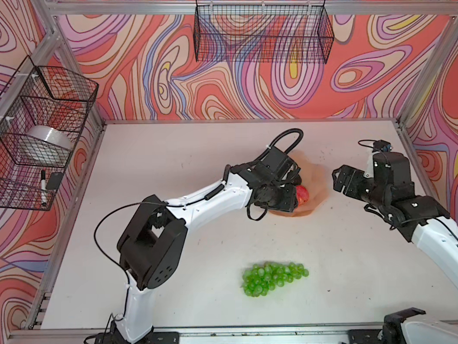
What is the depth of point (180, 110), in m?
1.240
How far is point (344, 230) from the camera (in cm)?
95.3
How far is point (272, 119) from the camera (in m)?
1.282
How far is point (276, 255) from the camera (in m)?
0.903
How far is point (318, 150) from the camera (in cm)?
115.0
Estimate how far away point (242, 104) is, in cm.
123.0
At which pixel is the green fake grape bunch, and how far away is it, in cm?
(261, 278), 80.9 cm
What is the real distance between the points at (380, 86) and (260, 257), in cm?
76.4
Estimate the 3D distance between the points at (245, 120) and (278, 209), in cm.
55.7
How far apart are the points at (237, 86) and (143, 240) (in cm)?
76.8
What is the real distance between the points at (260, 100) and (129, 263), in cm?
82.9
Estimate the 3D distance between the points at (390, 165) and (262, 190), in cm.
25.1
